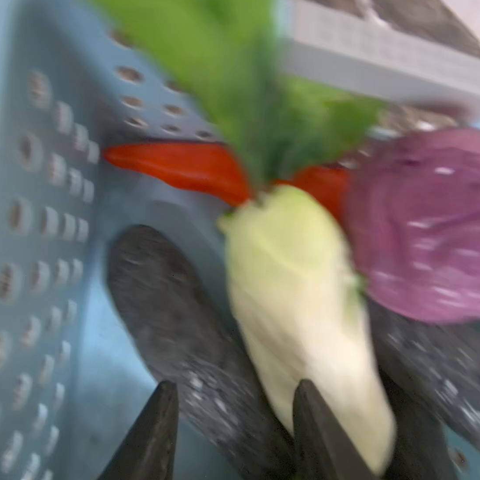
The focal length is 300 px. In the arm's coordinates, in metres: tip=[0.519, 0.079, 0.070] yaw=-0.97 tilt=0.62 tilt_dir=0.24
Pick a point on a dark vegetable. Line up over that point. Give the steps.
Dark vegetable: at (189, 350)
Going straight down, the gripper lands at: (219, 379)
Gap right in the picture ≈ -0.012 m
Gap up in the picture ≈ 0.012 m
Picture right, in the arm's axes = (cos(yaw), sin(yaw)) = (cos(-0.97), sin(-0.97)) = (0.565, -0.825)
Picture up, in the arm's axes = (-sin(yaw), cos(yaw)) = (0.825, 0.565)
Move = gap right × picture right + gap up × picture up = -0.012 × (0.565, -0.825) + 0.012 × (0.825, 0.565) = (0.003, 0.017) m
Target = tip + move = (0.519, 0.079) + (0.003, 0.017) = (0.522, 0.096) m
Distance to move = √(0.003² + 0.017²) = 0.017 m
Lined up before moving (within 0.02 m)? 0.017 < 0.02, so yes
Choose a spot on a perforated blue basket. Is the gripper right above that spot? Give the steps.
Perforated blue basket: at (34, 387)
Going straight down, the gripper lands at: (219, 379)
Gap right in the picture ≈ -0.063 m
Gap up in the picture ≈ 0.003 m
Picture right, in the arm's axes = (cos(yaw), sin(yaw)) = (cos(-0.97), sin(-0.97)) = (0.565, -0.825)
Picture up, in the arm's axes = (-sin(yaw), cos(yaw)) = (0.825, 0.565)
Move = gap right × picture right + gap up × picture up = -0.063 × (0.565, -0.825) + 0.003 × (0.825, 0.565) = (-0.033, 0.054) m
Target = tip + move = (0.519, 0.079) + (-0.033, 0.054) = (0.486, 0.133) m
Distance to move = √((-0.033)² + 0.054²) = 0.063 m
Lined up (within 0.02 m)? 0.063 ≥ 0.02, so no
